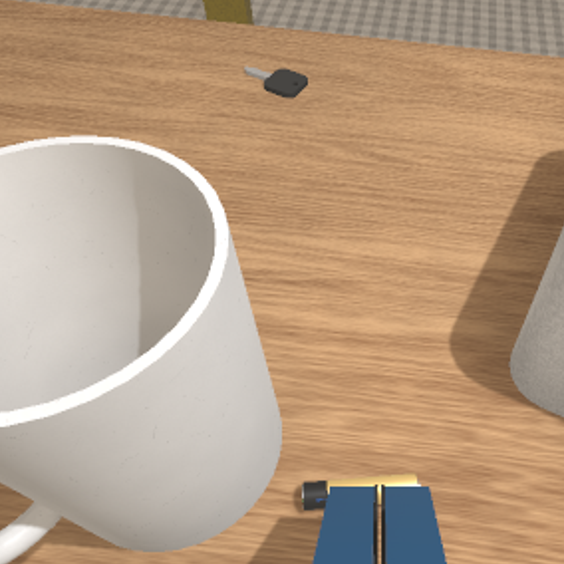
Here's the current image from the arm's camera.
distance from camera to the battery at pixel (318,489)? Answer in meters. 0.190
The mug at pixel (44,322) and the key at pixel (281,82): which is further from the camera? key
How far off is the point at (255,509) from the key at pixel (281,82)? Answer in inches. 11.0
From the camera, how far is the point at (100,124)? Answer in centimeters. 36.3
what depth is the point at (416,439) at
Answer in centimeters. 20.8
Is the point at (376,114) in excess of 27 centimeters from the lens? Yep
